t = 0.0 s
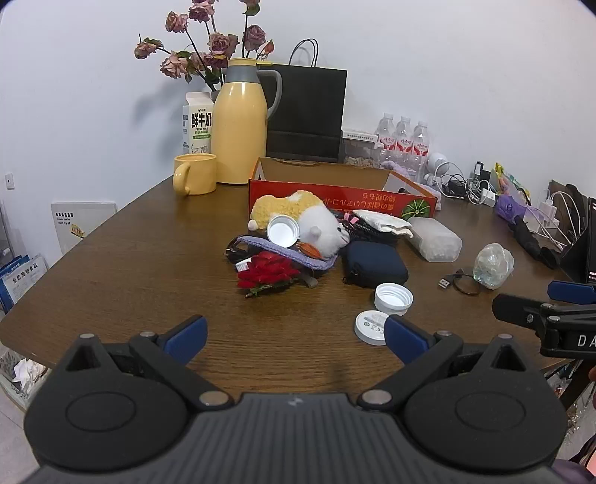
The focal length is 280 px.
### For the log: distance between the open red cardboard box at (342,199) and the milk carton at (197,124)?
around 47.8 centimeters

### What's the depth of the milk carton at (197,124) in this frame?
around 65.9 centimeters

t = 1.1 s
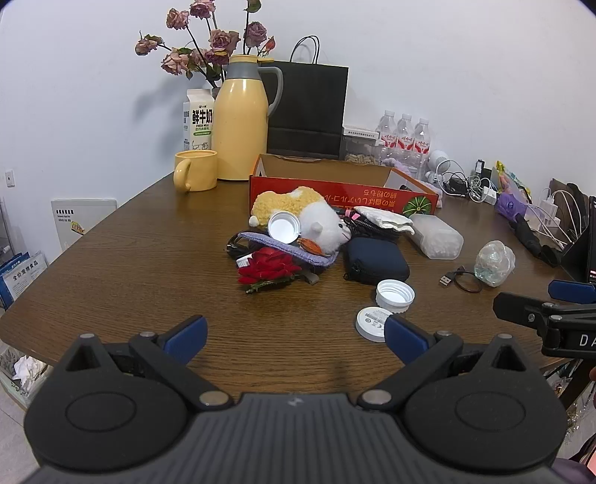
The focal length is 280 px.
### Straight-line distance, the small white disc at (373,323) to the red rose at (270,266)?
around 10.9 centimeters

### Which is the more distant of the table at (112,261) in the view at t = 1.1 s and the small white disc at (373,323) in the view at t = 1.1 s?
the table

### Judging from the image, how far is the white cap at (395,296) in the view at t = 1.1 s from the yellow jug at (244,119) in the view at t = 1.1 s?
around 51.2 centimeters

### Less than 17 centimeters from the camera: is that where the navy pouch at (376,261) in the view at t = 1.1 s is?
nope

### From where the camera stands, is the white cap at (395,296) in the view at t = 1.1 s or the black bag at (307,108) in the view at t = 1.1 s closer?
the white cap

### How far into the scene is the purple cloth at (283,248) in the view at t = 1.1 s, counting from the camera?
around 28.7 centimeters

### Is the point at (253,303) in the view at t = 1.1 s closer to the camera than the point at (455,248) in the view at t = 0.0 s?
yep

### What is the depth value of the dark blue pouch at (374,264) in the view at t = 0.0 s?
around 30.7 centimeters

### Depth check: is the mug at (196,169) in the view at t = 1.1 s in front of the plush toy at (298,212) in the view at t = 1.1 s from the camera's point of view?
nope

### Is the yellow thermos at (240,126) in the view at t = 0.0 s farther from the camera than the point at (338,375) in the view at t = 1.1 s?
yep

